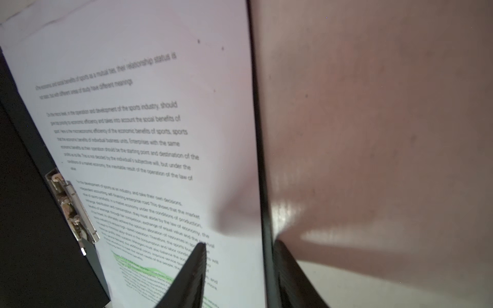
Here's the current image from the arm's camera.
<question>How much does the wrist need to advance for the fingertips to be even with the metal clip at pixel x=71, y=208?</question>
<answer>8.6 cm.</answer>
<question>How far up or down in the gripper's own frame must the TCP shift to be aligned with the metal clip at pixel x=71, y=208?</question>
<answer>Down 5.0 cm.</answer>
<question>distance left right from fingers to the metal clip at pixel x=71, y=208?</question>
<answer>Left 18.1 cm.</answer>
